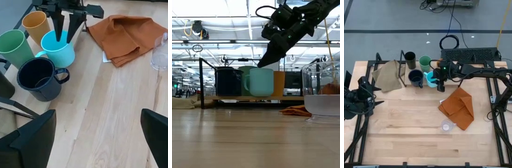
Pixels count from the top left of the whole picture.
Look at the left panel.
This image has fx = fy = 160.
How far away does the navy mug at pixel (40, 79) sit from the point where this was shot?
0.48 meters
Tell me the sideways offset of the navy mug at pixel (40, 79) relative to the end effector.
left: 0.15 meters
